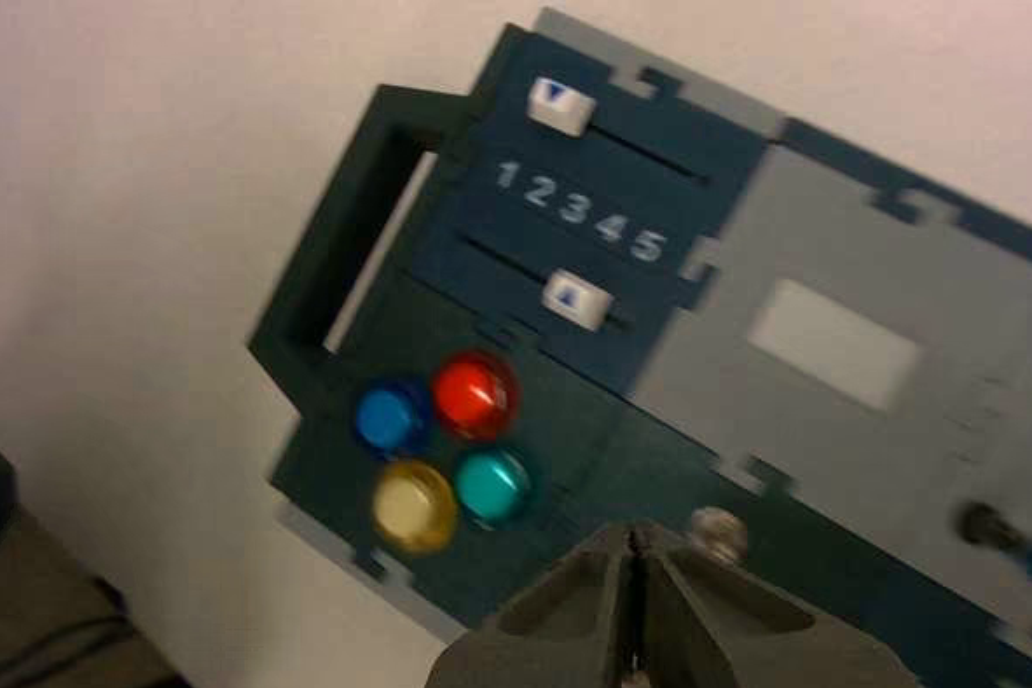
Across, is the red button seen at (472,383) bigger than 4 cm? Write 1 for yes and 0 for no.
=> 0
